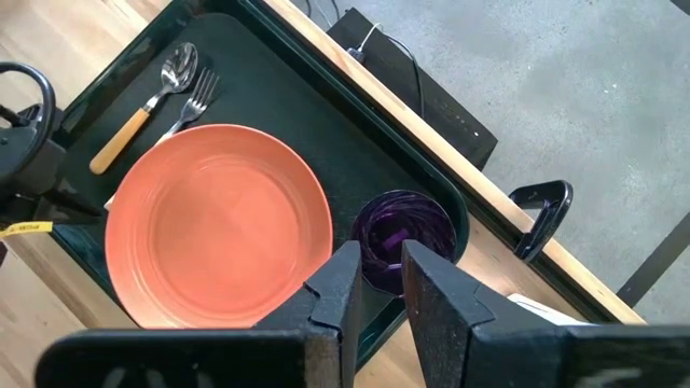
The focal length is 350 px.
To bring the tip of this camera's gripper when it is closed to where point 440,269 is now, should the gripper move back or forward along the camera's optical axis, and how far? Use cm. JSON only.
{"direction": "back", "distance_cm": 2.7}

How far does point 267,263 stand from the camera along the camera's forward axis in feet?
1.31

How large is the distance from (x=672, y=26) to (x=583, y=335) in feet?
6.04

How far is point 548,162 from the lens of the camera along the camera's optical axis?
49.59 inches

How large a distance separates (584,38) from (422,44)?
613 millimetres

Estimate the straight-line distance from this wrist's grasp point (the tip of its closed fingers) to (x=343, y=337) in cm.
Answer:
5.1

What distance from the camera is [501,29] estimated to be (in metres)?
1.31

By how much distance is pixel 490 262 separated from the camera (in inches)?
15.77

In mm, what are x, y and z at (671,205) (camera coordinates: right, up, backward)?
(1144, -40, -1238)

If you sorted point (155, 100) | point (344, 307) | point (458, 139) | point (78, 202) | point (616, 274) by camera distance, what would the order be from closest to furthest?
point (344, 307), point (78, 202), point (155, 100), point (458, 139), point (616, 274)

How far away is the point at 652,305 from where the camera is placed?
1207mm

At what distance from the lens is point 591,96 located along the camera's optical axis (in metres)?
1.28

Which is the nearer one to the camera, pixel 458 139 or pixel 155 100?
pixel 155 100

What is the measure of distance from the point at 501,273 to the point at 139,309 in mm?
404

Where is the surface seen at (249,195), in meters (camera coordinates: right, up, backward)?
(-0.119, -0.002, -0.407)

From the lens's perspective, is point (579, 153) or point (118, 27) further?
point (579, 153)

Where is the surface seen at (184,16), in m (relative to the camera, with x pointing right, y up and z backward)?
(-0.205, 0.218, -0.425)

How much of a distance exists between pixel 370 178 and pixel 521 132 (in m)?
1.07

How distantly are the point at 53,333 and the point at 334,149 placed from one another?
0.40 meters

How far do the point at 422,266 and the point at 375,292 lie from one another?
13.08 inches

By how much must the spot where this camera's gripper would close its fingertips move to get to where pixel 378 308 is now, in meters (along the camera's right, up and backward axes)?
(0.021, -0.113, -0.291)

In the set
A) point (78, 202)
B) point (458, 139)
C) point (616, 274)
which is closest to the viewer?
point (78, 202)

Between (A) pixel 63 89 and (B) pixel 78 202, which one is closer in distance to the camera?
(B) pixel 78 202

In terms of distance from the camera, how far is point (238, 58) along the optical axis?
0.43 meters

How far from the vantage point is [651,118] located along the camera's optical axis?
1.27m

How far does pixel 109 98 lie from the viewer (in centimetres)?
42.2

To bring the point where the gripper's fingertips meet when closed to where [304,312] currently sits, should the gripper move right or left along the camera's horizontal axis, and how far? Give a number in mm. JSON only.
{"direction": "left", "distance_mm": 19}
